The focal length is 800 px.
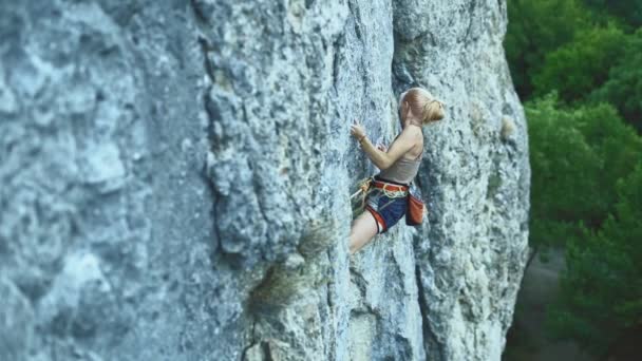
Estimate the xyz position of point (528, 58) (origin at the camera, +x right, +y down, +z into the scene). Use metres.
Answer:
(7.75, -4.56, 30.05)

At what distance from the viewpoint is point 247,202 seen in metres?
5.18

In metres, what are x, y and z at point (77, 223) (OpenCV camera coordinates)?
(-1.24, 0.22, 4.08)

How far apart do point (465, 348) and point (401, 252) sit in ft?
9.61

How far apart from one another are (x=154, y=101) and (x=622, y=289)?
53.3 ft

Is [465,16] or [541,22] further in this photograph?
[541,22]

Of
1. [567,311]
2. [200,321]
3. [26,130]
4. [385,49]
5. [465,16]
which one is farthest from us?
[567,311]

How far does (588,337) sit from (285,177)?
1557 centimetres

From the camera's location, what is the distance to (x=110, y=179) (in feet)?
13.8

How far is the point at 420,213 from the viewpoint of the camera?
7879 mm

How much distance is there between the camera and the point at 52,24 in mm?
3877

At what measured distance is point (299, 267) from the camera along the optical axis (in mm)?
5863

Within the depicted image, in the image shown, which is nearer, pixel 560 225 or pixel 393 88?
pixel 393 88

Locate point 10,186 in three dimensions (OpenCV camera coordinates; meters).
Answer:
(-1.46, 0.03, 3.78)

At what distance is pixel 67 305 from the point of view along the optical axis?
4066 millimetres

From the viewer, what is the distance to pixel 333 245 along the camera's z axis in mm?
6238

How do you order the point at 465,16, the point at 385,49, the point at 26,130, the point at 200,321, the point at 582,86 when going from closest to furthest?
the point at 26,130 → the point at 200,321 → the point at 385,49 → the point at 465,16 → the point at 582,86

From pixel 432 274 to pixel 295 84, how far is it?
5.65m

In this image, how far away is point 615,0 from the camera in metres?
32.3

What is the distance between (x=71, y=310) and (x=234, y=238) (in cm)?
132

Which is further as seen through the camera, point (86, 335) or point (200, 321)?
point (200, 321)

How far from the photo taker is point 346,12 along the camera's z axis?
6.05m

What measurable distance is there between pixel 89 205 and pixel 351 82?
326cm
